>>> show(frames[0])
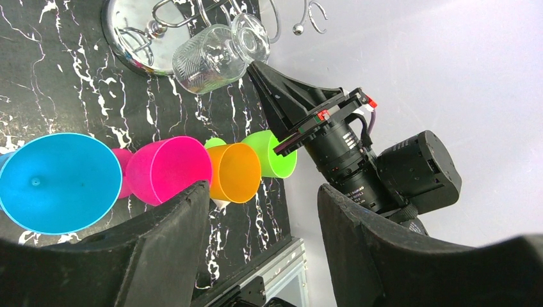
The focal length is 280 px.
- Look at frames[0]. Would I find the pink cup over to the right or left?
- left
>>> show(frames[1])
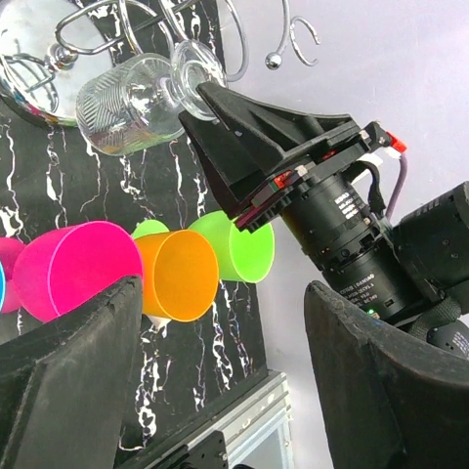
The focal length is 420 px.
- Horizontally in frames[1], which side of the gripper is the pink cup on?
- left
